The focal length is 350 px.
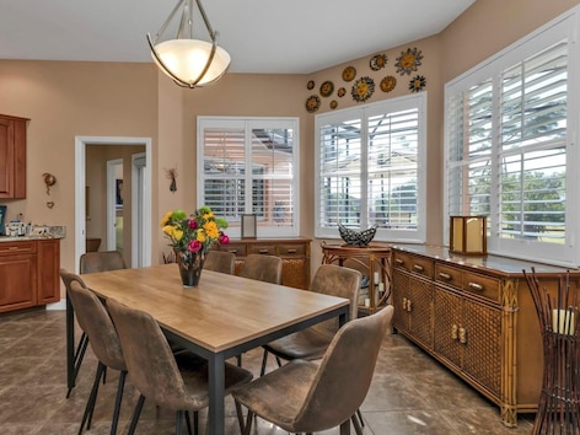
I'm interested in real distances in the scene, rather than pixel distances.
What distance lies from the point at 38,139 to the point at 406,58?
4.54m

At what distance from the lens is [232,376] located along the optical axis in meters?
1.69

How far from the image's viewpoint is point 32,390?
7.75 ft

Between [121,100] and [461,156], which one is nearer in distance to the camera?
[461,156]

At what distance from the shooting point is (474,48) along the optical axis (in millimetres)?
3339

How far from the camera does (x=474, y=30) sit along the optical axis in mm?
3340

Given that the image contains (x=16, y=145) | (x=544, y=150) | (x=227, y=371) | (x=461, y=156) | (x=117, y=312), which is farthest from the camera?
(x=16, y=145)

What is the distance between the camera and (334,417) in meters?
1.30

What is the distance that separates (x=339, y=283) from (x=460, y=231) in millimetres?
1370

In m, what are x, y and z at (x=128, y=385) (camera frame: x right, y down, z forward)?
(-1.20, 1.24, 2.51)

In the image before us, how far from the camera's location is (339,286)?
2.20m

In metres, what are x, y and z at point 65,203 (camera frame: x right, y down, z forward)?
(-2.88, -0.18, 4.35)

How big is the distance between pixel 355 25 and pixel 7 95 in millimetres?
4238

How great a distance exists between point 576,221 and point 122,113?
15.5 ft

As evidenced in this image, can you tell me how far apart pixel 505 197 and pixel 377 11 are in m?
2.05

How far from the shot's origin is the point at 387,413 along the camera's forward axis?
225 centimetres

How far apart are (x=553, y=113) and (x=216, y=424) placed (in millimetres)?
2773

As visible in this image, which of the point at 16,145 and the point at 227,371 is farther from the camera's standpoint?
the point at 16,145

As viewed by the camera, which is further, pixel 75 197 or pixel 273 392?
pixel 75 197

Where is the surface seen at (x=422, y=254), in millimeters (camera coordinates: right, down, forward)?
(1097, 318, 3041)

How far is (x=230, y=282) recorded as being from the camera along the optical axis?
237 cm

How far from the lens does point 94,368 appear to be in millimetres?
2762

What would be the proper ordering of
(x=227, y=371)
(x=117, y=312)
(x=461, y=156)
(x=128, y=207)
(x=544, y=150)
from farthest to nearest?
(x=128, y=207), (x=461, y=156), (x=544, y=150), (x=227, y=371), (x=117, y=312)
